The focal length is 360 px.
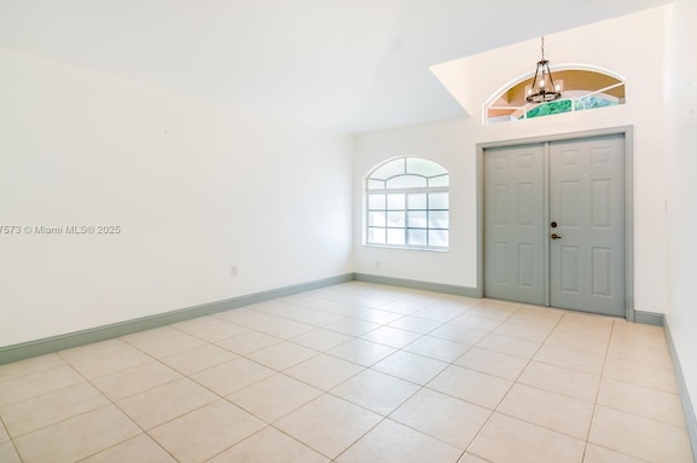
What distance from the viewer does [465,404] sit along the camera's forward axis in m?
2.25

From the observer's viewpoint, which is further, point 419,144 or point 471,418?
point 419,144

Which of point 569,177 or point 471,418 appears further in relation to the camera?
point 569,177

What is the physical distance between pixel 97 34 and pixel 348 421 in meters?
3.31

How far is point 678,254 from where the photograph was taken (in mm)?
2690

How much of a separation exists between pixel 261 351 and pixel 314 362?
0.55 m

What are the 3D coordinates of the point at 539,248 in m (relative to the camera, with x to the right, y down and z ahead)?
(2.45, 0.22, 4.54)

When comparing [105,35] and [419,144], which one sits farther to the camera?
[419,144]

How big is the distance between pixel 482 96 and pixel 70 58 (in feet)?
15.0

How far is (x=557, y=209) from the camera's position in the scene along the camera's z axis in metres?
4.39

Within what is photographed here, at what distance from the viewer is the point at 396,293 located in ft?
17.6

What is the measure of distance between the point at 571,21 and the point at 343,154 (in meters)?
3.85

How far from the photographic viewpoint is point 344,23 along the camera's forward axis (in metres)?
2.69

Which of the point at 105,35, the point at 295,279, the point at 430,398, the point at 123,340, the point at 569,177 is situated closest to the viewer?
the point at 430,398

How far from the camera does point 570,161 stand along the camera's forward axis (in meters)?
4.29

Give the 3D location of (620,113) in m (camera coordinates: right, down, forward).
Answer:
(3.01, -1.31, 3.91)

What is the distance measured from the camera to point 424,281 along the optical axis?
547cm

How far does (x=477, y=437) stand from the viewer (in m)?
1.92

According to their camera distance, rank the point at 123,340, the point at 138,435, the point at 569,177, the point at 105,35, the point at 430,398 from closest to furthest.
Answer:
the point at 138,435, the point at 430,398, the point at 105,35, the point at 123,340, the point at 569,177

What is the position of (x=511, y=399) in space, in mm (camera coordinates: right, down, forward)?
(1054, 1084, 2294)

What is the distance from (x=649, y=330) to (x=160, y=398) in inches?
176

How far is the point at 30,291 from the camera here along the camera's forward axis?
3.03 metres

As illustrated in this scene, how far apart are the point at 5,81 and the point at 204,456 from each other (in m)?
3.28
